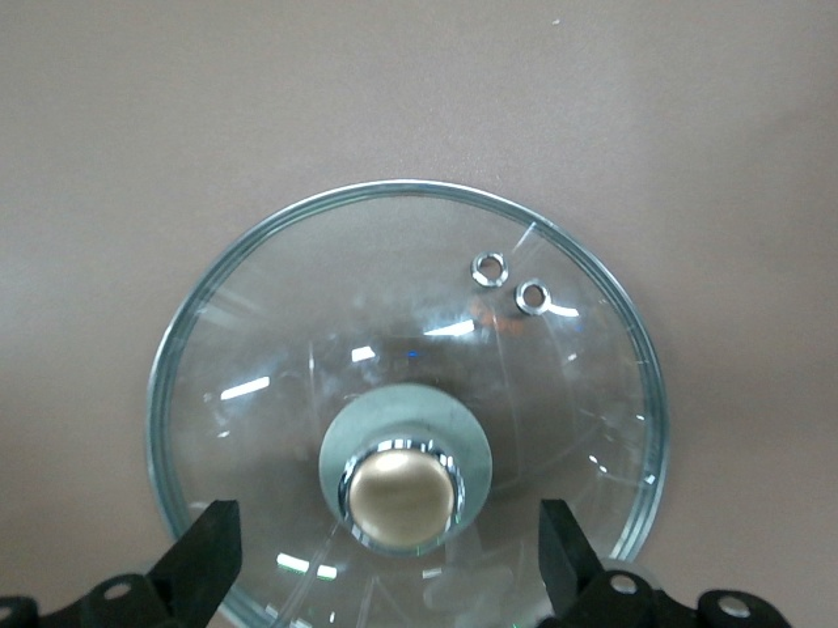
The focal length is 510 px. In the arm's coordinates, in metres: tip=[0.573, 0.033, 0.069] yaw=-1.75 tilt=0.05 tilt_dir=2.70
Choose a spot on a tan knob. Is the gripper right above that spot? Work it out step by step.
Tan knob: at (400, 489)
Where the gripper would land: (394, 488)
Error right in the image ≈ 0.001 m
Error up in the image ≈ -0.001 m
Image right, in the arm's axes = (cos(yaw), sin(yaw)) = (cos(-1.75), sin(-1.75)) = (-0.178, -0.984)
Image up, in the arm's axes = (-sin(yaw), cos(yaw)) = (0.984, -0.178)
Move = error right · image right + error up · image up = 0.001 · (-0.178, -0.984) + (-0.001) · (0.984, -0.178) = (-0.001, -0.001) m
Goal = tip + move = (0.573, 0.033) + (-0.001, -0.001) = (0.572, 0.032) m
Length of the move = √((-0.001)² + (-0.001)²) = 0.001 m
Lined up (within 0.02 m)? 0.001 < 0.02, so yes
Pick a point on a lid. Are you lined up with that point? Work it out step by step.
Lid: at (406, 363)
Where the gripper would land: (394, 488)
Error right in the image ≈ 0.002 m
Error up in the image ≈ 0.032 m
Image right, in the arm's axes = (cos(yaw), sin(yaw)) = (cos(-1.75), sin(-1.75)) = (-0.178, -0.984)
Image up, in the arm's axes = (-sin(yaw), cos(yaw)) = (0.984, -0.178)
Move = error right · image right + error up · image up = 0.002 · (-0.178, -0.984) + 0.032 · (0.984, -0.178) = (0.031, -0.008) m
Goal = tip + move = (0.573, 0.033) + (0.031, -0.008) = (0.604, 0.025) m
Length of the move = √(0.031² + (-0.008)²) = 0.032 m
Lined up (within 0.02 m)? 0.032 ≥ 0.02, so no
